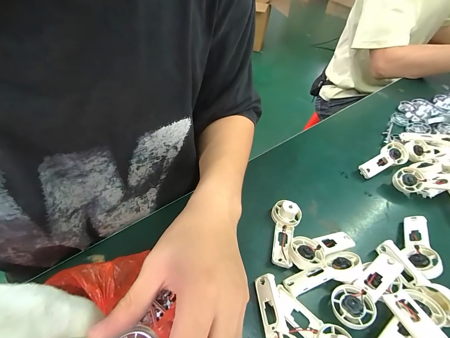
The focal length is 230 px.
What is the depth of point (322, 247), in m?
0.270
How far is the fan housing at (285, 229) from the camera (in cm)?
29.7
